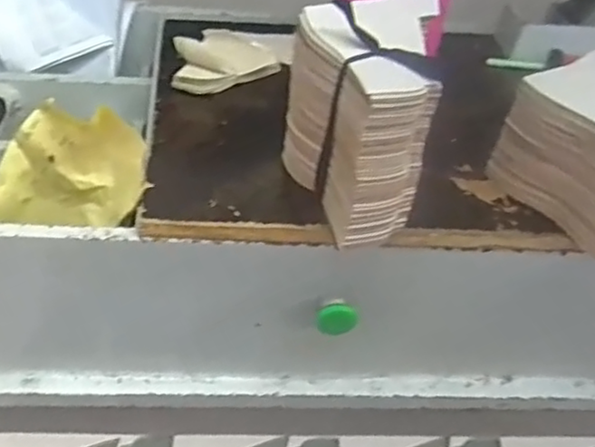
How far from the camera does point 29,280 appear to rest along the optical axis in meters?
0.843

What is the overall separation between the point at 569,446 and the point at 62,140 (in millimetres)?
677

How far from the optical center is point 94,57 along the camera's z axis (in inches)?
34.29

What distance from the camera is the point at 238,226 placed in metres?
0.575

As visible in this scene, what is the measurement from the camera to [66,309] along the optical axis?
0.841m

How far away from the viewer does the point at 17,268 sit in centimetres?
84.0

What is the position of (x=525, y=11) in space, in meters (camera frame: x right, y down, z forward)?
(0.341, -0.318, 1.074)

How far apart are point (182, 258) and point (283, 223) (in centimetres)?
27.6

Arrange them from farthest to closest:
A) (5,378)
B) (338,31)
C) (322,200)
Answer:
(5,378) → (322,200) → (338,31)

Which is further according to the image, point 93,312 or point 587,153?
point 93,312

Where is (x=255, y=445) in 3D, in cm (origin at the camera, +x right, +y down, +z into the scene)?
(-4.8, 25.2, 76.0)

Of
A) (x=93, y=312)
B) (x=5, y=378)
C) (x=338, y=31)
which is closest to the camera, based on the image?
(x=338, y=31)

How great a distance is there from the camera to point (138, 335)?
33.09 inches

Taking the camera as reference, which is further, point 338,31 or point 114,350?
point 114,350

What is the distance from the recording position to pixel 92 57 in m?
0.870

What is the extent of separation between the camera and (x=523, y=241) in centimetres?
61.4

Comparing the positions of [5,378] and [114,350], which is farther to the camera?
[114,350]

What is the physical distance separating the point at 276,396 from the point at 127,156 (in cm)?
29.3

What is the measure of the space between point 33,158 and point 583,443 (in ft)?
2.338

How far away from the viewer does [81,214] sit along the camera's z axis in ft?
2.336

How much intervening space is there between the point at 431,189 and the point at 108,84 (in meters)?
0.391

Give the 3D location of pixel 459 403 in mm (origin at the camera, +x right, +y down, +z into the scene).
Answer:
(174, 196, 744)

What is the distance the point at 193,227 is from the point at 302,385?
244mm
